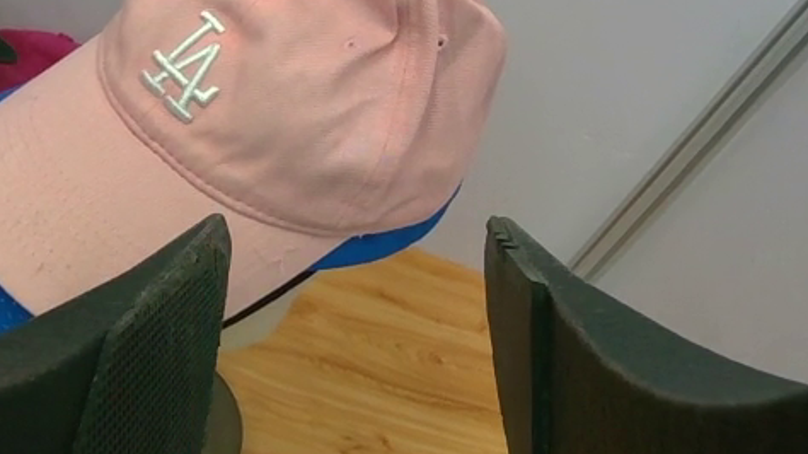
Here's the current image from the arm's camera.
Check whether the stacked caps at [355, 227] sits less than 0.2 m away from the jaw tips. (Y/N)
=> Y.
